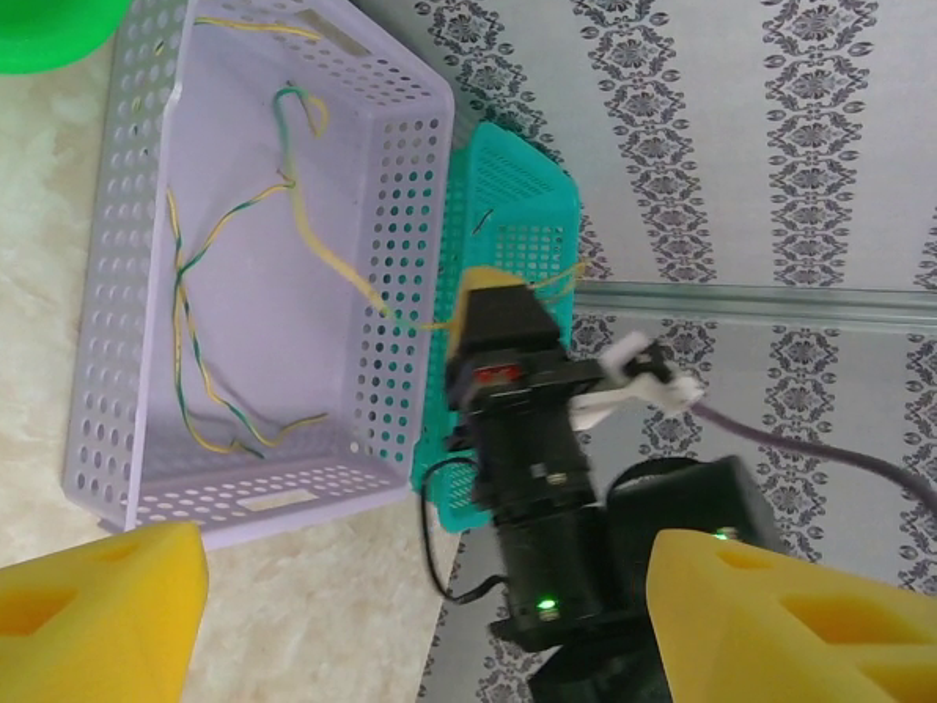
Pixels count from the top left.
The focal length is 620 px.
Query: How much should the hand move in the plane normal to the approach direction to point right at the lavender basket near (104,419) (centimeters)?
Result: 17.0 cm left; 11.2 cm down
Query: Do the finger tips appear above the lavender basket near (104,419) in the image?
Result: no
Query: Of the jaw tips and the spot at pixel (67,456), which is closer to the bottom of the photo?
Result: the jaw tips
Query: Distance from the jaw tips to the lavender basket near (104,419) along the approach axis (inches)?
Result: 7.9 in
